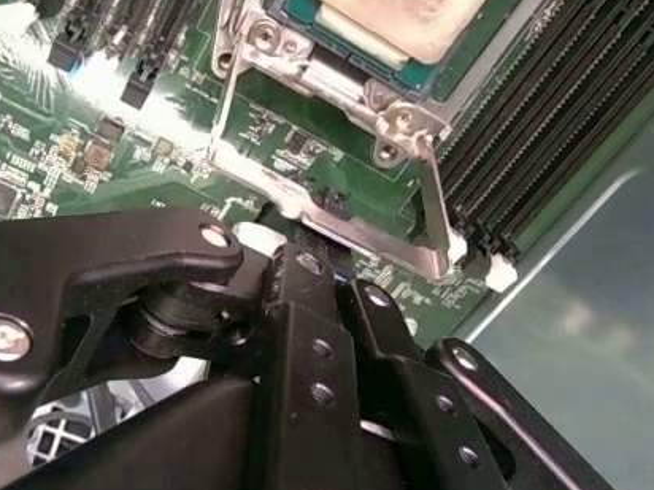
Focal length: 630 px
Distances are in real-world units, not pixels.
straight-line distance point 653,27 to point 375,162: 8 cm
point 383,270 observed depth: 22 cm
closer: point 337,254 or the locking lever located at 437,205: Point 337,254
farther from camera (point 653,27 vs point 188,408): Point 653,27
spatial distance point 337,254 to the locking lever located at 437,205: 5 cm
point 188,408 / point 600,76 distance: 16 cm
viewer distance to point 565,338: 19 cm
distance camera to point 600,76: 19 cm
